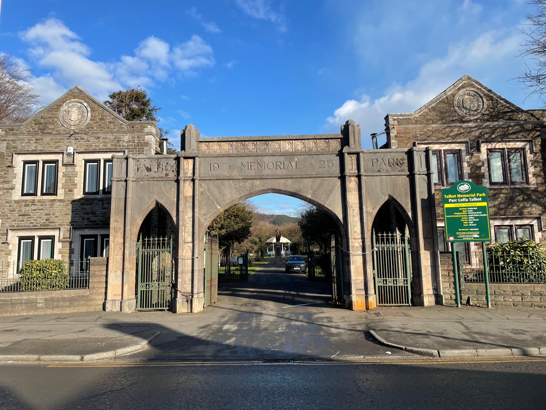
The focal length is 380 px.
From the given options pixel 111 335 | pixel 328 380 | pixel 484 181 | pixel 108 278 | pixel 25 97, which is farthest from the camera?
pixel 25 97

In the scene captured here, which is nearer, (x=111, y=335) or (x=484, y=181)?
(x=111, y=335)

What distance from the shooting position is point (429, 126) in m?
17.6

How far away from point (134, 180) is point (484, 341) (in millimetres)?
11779

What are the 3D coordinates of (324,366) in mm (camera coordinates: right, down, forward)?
(910, 2871, 6793)

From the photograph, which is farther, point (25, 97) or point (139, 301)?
point (25, 97)

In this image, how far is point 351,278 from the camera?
13164 mm

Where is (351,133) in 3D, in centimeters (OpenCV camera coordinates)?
(283, -257, 1374)

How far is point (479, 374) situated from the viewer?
6.11m

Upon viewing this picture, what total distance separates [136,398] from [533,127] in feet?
64.0

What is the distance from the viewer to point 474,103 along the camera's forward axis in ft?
58.4

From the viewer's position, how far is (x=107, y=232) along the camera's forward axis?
17.3m

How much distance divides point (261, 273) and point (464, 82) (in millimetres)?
24460

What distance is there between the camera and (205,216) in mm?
13805

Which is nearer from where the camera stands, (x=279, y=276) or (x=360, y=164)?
(x=360, y=164)

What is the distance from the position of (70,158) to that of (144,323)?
10320mm

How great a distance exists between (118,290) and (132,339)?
4.74m

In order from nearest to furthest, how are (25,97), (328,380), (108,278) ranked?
(328,380) < (108,278) < (25,97)

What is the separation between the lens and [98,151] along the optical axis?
1786 centimetres

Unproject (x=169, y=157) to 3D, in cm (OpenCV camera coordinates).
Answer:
(-381, -175, 1409)

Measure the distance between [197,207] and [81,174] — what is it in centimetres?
758

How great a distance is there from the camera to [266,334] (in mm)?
9734

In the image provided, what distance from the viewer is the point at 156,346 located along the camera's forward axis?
872cm
